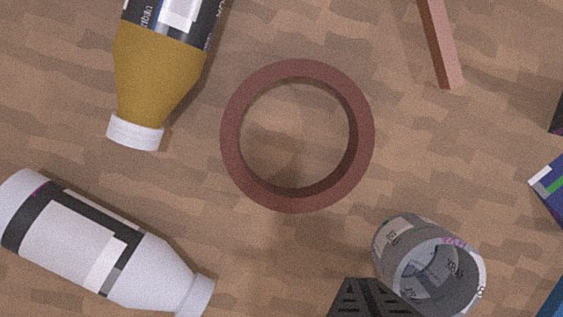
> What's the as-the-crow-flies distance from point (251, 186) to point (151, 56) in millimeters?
95 mm.
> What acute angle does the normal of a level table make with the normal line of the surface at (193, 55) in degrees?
57 degrees.
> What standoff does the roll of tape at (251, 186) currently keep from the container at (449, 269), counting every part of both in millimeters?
42 mm.
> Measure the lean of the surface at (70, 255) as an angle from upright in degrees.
86 degrees.
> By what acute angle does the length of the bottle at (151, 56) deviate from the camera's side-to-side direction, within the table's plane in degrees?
69 degrees.
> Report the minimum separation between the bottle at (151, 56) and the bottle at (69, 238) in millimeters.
45 mm.
